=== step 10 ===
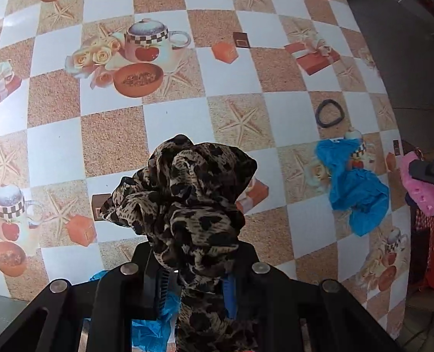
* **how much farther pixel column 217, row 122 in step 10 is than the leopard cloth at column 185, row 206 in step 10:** 5.8 inches.
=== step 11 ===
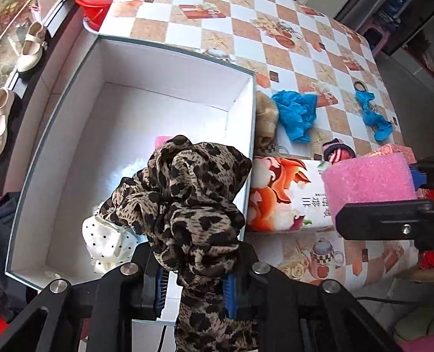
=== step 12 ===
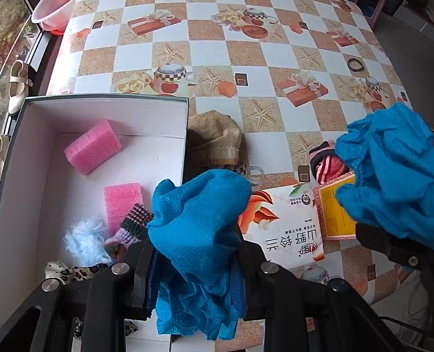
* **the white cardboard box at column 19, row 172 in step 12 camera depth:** 8.1 inches.
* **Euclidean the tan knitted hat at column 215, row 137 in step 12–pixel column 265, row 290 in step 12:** 8.7 inches.
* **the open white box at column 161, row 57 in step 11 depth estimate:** 10.1 inches.
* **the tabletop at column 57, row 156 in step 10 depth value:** 7.5 inches.
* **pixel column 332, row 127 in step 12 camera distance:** 14.0 inches.
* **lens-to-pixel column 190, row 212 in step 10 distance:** 3.2 inches.
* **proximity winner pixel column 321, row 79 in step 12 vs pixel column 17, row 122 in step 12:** Pixel column 17, row 122 in step 12.
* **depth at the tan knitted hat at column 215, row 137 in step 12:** 10.9 inches.
